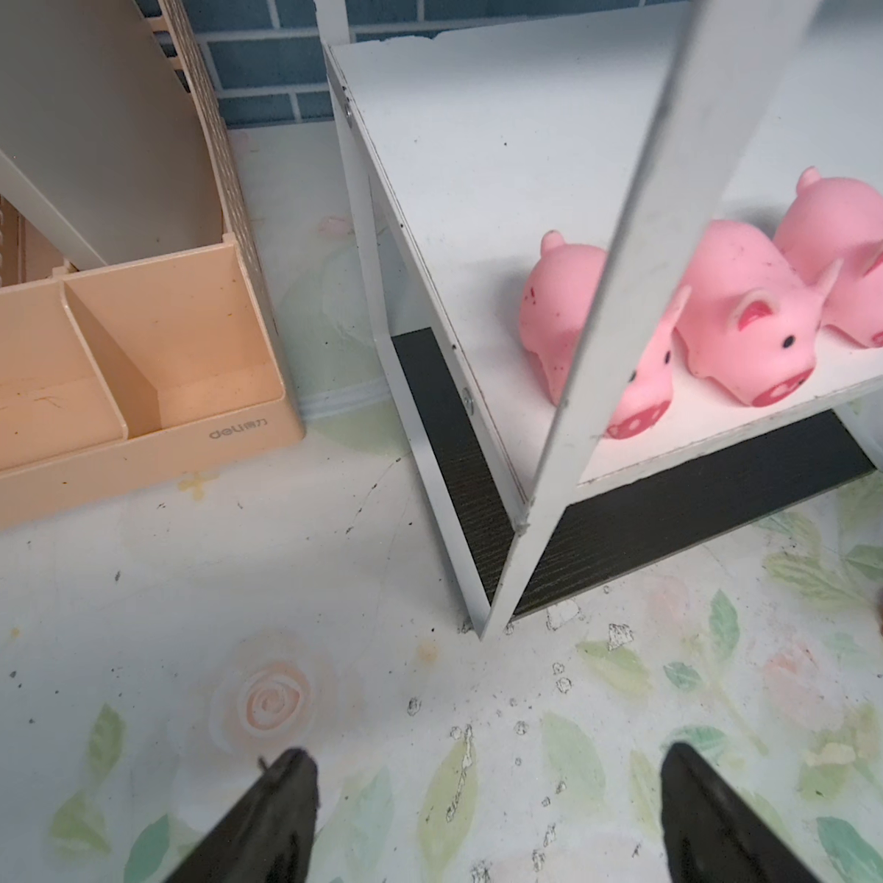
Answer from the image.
The left/right gap between the gripper fingers and the pink pig seen at <843, 222> measures 9.6 centimetres to the right.
In the wrist camera image, pointing straight at the pink pig seen at <843, 222> requires the gripper to move up.
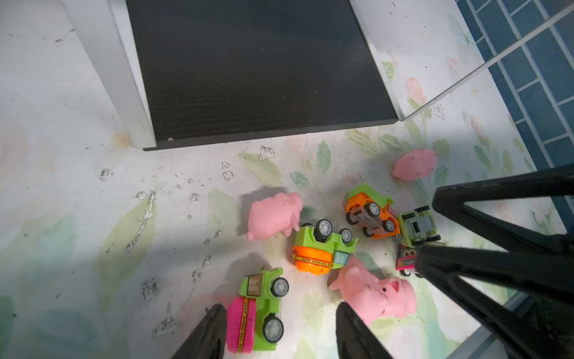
The left/right gap between the gripper fingers and the pig seen at <276, 212> measures 0.3 centimetres to the left.
In the wrist camera image, pointing straight at the pig seen at <276, 212> requires the gripper to move up.
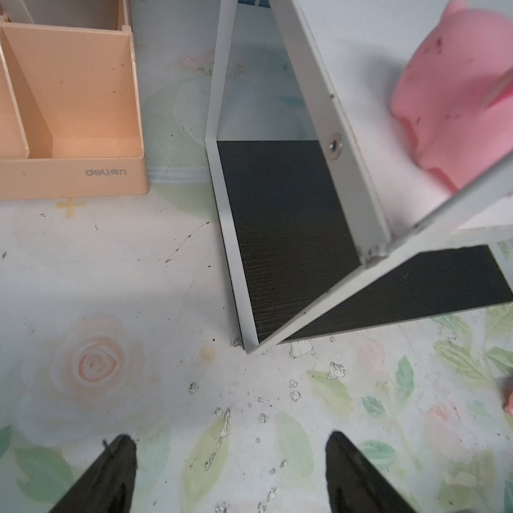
The left/right gap between the gripper fingers and the pink pig seen at <476, 89> measures 5.9 centimetres to the right.
In the wrist camera image, pointing straight at the pink pig seen at <476, 89> requires the gripper to move up.
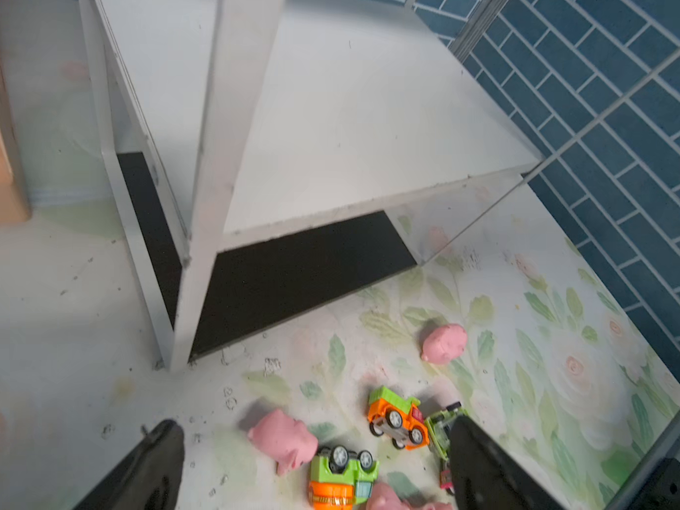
The left/right gap between the gripper fingers and the dark bottom board seen at <248, 301> measures 5.7 centimetres to the left.
In the wrist camera image, pointing straight at the pig seen at <281, 437> requires the gripper to move down.
